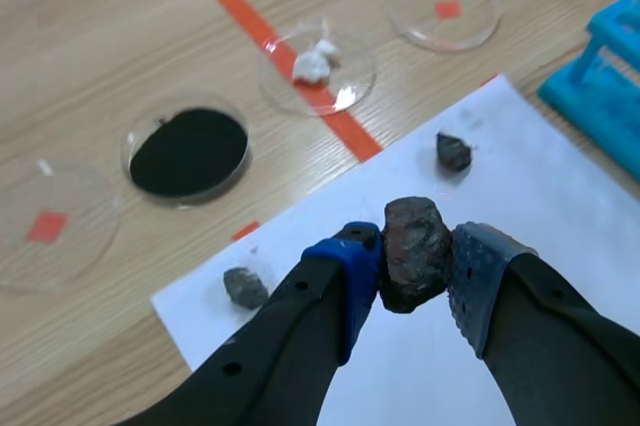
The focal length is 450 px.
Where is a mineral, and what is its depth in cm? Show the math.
Pixel: (414, 242)
Edges: (414, 308), (418, 197)
Span in the image = √((418 − 414)² + (308 − 197)²) = 111 px
Real span ≈ 3.8 cm
Depth = focal length × real span ÷ span in the image = 450 × 3.8 ÷ 111 = 15.4 cm
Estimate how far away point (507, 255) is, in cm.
11.6
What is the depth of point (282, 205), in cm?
29.4
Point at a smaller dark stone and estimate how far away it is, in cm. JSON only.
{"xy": [455, 150], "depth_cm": 29.3}
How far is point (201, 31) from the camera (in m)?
0.357
